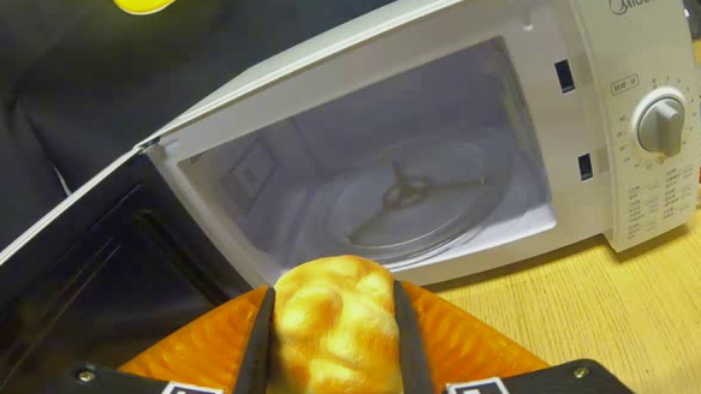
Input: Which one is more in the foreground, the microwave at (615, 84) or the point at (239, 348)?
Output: The point at (239, 348)
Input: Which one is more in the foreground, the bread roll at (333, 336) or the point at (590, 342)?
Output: The bread roll at (333, 336)
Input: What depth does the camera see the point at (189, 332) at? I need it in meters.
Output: About 0.106m
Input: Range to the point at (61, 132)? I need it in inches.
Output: About 28.8in
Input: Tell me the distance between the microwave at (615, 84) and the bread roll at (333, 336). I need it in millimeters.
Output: About 195mm
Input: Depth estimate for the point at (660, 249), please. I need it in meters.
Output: About 0.235m
